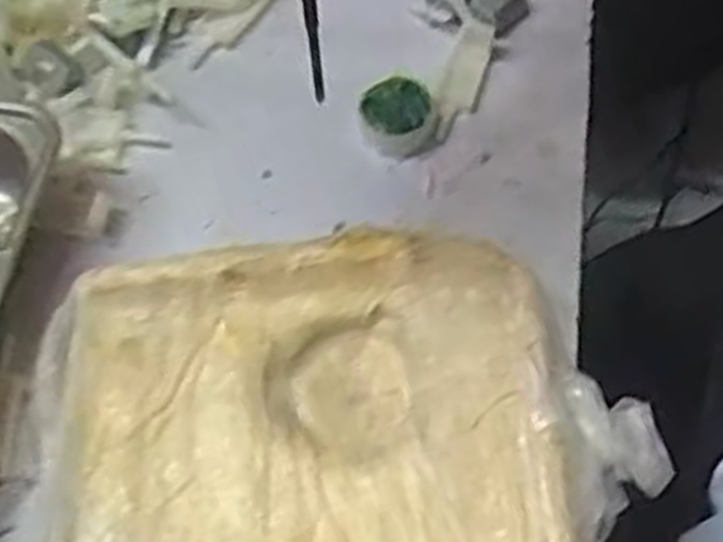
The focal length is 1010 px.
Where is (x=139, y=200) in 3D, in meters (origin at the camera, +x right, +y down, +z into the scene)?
(-0.094, -0.029, 0.451)

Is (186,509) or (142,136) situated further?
(142,136)

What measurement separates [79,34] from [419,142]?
15.9cm

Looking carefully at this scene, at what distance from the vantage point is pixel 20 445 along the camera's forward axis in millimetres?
386

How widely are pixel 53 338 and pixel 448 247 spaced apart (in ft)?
0.497

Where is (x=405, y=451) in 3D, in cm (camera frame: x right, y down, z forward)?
(1.6, 6.5, 35.9)

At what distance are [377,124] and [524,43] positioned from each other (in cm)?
9.2

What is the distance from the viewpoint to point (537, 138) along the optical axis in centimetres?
46.0

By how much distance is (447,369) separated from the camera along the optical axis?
1.236 ft

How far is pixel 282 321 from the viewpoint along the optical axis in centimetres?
38.8

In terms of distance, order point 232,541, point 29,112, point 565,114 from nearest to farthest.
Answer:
point 232,541 < point 29,112 < point 565,114

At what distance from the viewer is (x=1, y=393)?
399 millimetres

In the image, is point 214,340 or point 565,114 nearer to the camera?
point 214,340

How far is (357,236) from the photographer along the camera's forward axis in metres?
0.385

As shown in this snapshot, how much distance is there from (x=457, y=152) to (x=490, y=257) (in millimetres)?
81

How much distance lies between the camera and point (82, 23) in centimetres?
47.8

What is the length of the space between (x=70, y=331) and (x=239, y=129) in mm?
135

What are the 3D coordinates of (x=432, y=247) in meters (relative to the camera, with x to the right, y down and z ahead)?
(0.028, -0.009, 0.390)

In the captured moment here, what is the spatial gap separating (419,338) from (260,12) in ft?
0.660

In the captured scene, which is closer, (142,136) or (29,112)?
(29,112)

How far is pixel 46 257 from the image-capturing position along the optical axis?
17.12 inches

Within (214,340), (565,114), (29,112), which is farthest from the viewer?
(565,114)

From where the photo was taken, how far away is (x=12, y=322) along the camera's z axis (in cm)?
42.0
